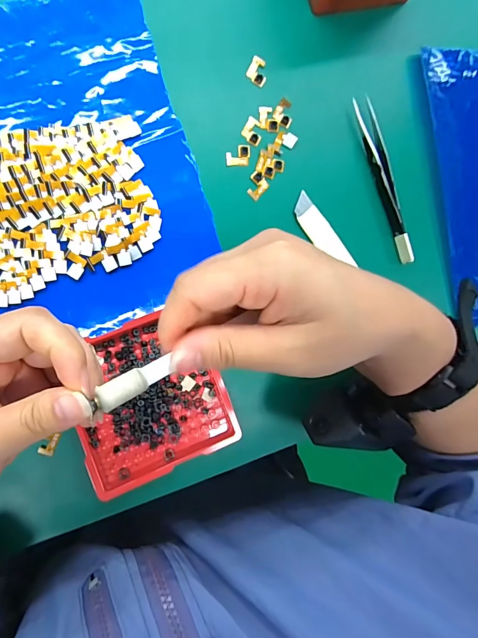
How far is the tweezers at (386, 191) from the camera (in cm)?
27.5
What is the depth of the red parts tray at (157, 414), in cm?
24.0
